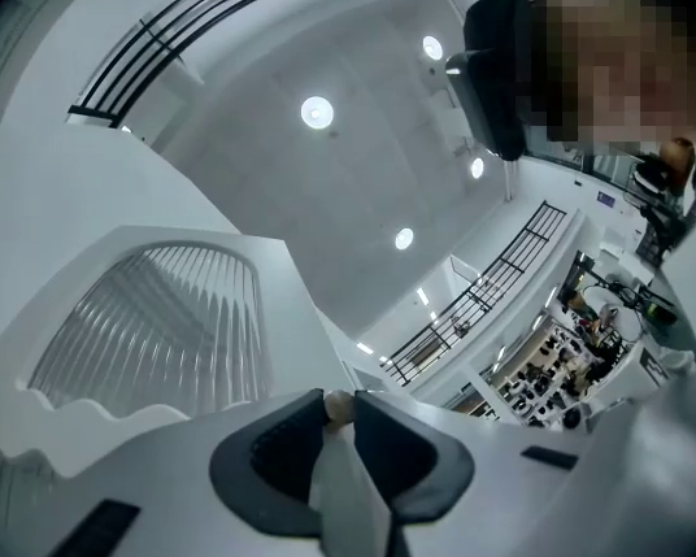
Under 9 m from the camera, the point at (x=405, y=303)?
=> Yep.
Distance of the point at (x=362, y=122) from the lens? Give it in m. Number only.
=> 3.76
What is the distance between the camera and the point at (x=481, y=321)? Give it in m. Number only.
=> 3.68
